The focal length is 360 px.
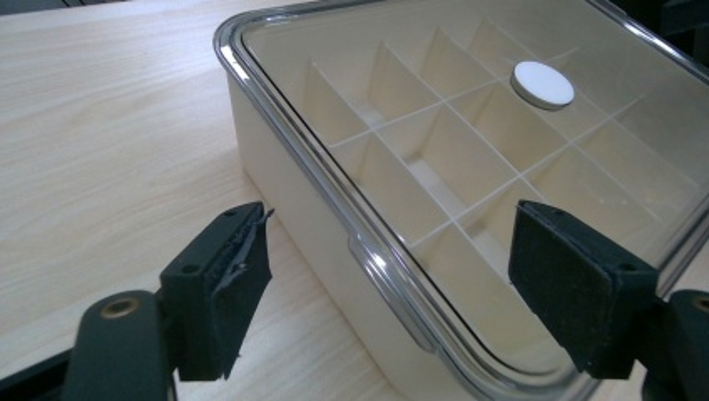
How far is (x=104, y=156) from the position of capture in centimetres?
20.6

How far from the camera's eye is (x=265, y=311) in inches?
7.03

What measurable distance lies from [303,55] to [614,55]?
24.5 cm

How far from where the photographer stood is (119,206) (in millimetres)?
192

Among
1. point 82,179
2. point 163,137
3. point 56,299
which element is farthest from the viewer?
point 163,137

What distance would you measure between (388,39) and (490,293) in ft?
0.577

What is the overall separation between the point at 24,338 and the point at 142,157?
10.3 cm

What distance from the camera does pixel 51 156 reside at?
0.655 feet

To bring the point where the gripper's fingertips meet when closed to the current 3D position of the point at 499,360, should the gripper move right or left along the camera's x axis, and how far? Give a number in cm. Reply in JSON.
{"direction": "right", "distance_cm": 3.1}

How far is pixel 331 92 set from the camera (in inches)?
8.20

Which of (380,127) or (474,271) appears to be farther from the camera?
(380,127)

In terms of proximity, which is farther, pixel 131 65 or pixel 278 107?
pixel 131 65

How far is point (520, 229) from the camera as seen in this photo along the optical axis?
0.310 feet

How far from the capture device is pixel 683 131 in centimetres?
25.9

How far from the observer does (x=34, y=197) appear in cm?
18.5

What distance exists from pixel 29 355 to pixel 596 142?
350mm

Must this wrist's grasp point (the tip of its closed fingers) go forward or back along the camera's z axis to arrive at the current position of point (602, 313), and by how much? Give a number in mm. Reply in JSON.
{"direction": "back", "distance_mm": 46}

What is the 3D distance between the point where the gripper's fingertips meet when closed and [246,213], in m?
0.043

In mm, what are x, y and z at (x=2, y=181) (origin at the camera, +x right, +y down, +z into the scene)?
(-182, -10, 186)

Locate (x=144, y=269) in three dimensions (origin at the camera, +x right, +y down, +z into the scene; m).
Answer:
(-0.103, 0.034, 0.177)

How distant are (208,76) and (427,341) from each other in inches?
9.38

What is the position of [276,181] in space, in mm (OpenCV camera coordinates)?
(-38, -10, 178)

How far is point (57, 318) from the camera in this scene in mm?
158

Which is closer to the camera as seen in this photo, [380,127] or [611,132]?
[380,127]

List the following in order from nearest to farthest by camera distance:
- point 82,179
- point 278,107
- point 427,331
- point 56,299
point 427,331
point 278,107
point 56,299
point 82,179

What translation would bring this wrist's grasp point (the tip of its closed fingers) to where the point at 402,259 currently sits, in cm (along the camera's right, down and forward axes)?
(0.5, 1.1, 0.0)
